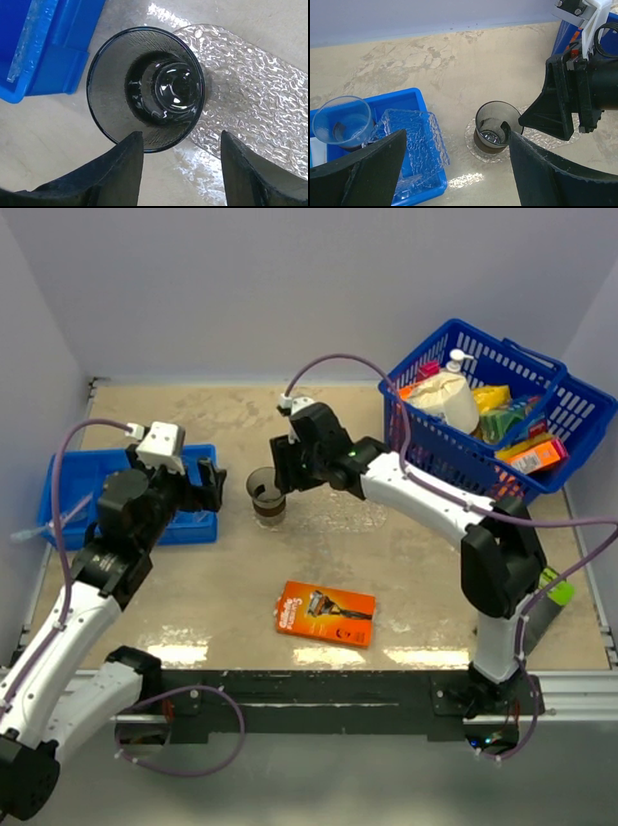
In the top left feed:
the tray at (287,108) lateral side vs the fingertips: Right.
TCP lateral offset to the dark brownish translucent cup at (144,91): 3.4 centimetres left.
gripper advance to level with the tray at (287,108): 8.3 centimetres.
the dark brownish translucent cup at (144,91) depth along approach from the fingertips: 8.2 centimetres.
